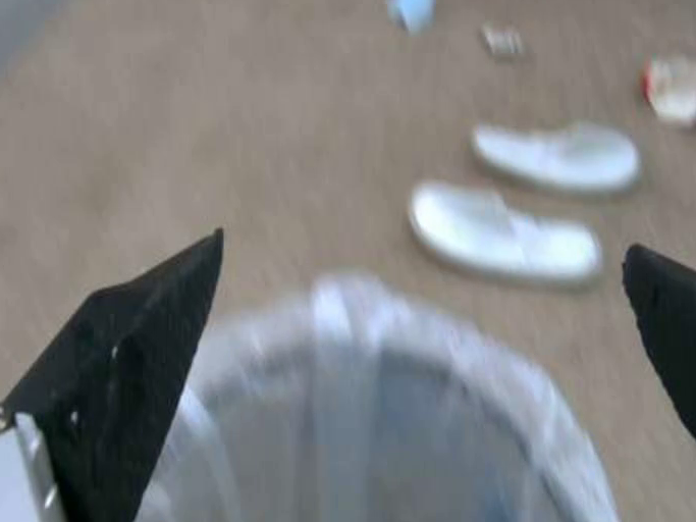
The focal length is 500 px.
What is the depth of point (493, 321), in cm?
61.0
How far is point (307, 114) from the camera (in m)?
0.82
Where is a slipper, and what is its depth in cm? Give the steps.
Position in the image: (467, 224)
Endpoints: (409, 211), (601, 262)
Size in pixels = sqrt((601 - 409)^2 + (262 - 211)^2) = 199 px
Actual size ≈ 25.7 cm
Distance from the camera = focal length * actual size / size in pixels = 500 * 25.7 / 199 = 64.6 cm
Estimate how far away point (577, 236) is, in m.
0.66
